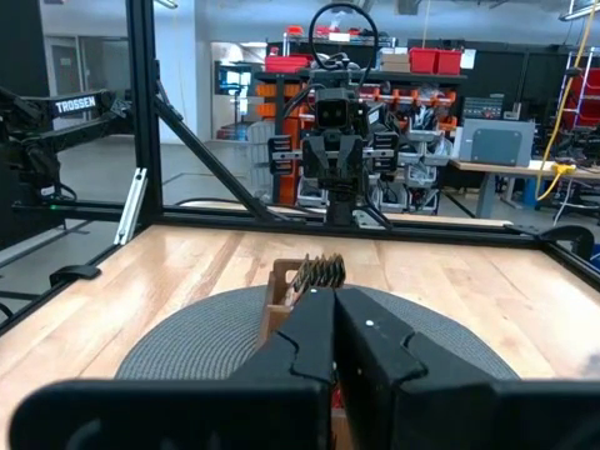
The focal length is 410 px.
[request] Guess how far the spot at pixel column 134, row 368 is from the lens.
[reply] 0.36 m
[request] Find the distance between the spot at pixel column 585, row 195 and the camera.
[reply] 3.72 m
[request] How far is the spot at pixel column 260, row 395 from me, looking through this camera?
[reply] 0.04 m
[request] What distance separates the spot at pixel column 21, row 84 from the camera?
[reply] 2.53 m
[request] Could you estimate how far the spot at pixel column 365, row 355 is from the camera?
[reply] 0.07 m
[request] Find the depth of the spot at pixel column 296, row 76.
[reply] 2.43 m
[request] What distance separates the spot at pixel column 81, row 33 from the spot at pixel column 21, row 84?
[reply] 1.70 m
